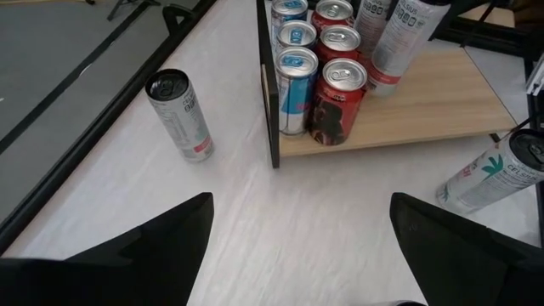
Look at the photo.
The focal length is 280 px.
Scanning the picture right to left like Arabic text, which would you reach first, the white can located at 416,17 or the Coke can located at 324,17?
the white can
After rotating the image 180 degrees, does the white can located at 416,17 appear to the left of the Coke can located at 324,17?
yes
